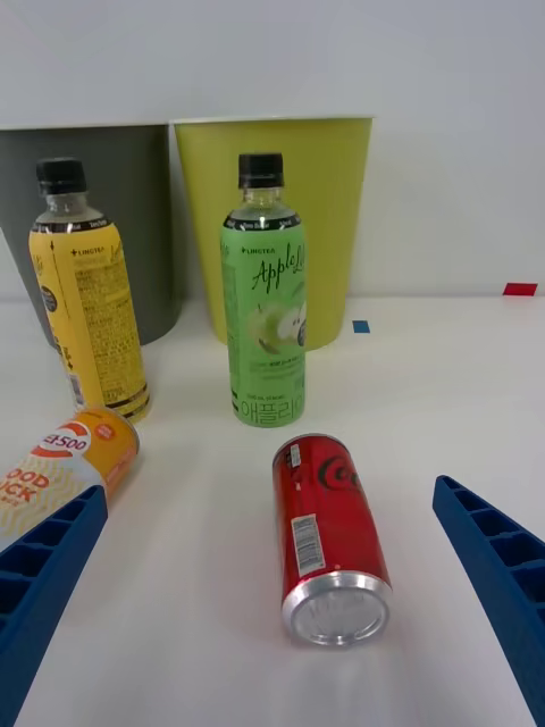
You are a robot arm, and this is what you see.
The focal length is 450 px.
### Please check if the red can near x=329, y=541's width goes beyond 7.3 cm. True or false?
false

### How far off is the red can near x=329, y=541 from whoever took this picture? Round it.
20 cm

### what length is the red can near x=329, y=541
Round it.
11 cm

